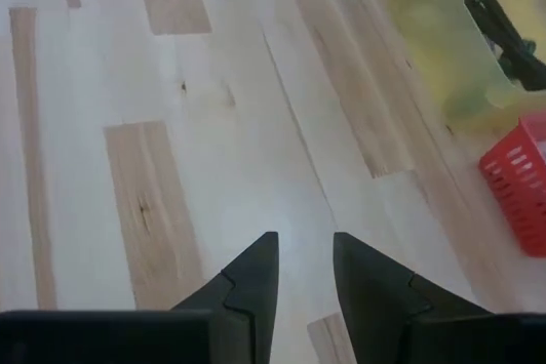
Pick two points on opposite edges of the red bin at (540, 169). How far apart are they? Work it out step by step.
Actual size ≈ 11.2 cm
Edge pixels: (540, 114), (540, 256)
Size in pixels = 256 - 114 = 142 px
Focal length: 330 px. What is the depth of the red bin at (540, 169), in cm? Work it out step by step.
Distance = focal length · actual size / size in pixels = 330 · 11.2 / 142 = 26.0 cm
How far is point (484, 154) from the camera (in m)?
0.285
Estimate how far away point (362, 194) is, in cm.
24.9
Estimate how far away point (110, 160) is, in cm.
20.6
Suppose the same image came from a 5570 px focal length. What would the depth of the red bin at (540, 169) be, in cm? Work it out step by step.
Distance = focal length · actual size / size in pixels = 5570 · 11.2 / 142 = 439.3 cm
